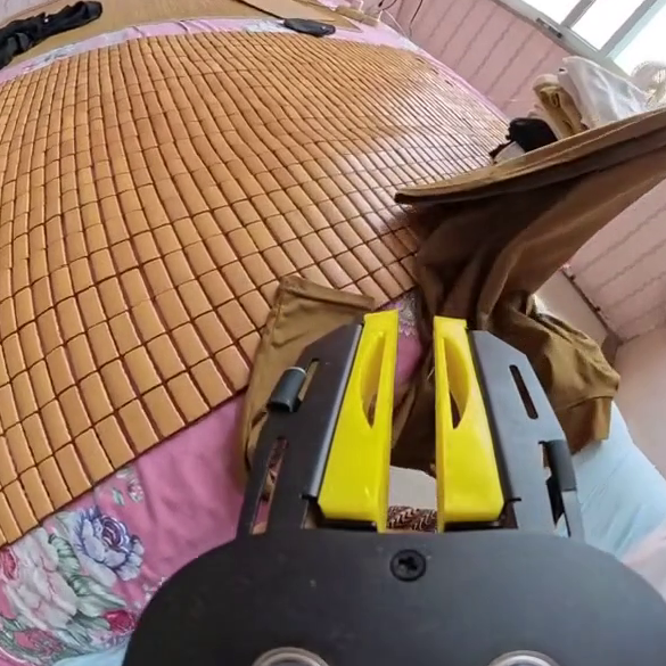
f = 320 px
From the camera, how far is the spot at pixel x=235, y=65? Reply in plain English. The spot at pixel x=235, y=65 sits 18.1 in from the camera.
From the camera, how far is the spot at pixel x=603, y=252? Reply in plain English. The spot at pixel x=603, y=252 sits 45.5 in from the camera.
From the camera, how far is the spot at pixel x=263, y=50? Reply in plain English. The spot at pixel x=263, y=50 sits 20.5 in from the camera.
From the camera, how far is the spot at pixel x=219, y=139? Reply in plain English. The spot at pixel x=219, y=139 sits 14.0 in from the camera.
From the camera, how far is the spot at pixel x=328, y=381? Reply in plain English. The spot at pixel x=328, y=381 sits 3.7 in from the camera.
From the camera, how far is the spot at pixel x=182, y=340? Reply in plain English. The spot at pixel x=182, y=340 sits 9.6 in from the camera.
